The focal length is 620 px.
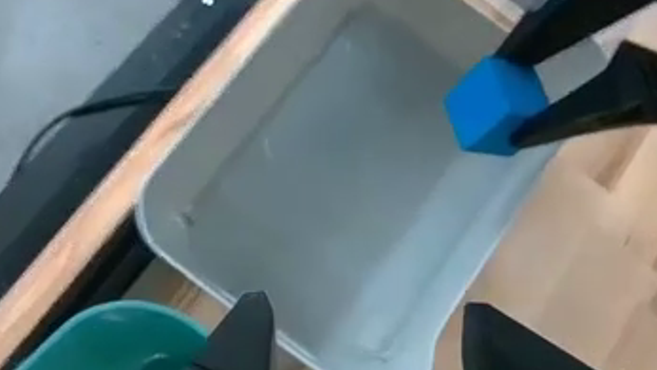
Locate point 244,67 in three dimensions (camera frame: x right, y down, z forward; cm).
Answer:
(-3.5, -4.9, 26.7)

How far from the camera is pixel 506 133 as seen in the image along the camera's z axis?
0.222 m

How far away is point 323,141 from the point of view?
0.338 meters

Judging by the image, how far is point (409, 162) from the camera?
1.110 feet

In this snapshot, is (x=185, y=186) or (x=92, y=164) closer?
(x=185, y=186)

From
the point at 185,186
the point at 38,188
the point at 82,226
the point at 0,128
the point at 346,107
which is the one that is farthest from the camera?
the point at 0,128

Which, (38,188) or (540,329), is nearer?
(540,329)

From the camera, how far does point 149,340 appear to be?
28.1 centimetres

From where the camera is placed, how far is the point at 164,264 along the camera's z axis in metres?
0.319

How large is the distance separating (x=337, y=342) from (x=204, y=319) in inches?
2.71

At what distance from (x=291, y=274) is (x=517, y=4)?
0.174 metres

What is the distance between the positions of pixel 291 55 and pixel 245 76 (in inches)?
1.81

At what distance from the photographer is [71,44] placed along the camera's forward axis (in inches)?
51.11

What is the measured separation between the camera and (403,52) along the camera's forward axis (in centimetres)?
35.4

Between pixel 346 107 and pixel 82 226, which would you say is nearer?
pixel 82 226

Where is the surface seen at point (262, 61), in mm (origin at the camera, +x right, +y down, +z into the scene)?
(-29, -55, 281)

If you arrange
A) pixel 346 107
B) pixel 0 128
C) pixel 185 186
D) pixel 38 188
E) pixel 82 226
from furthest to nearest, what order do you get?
pixel 0 128, pixel 38 188, pixel 346 107, pixel 82 226, pixel 185 186

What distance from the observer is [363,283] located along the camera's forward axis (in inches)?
12.59

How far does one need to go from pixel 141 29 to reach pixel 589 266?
1179 millimetres

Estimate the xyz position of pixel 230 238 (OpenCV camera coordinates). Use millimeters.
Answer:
(-50, 28, 321)

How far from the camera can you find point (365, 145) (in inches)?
13.36

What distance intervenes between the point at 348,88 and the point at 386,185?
59 millimetres

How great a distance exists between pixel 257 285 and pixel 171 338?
0.182 ft
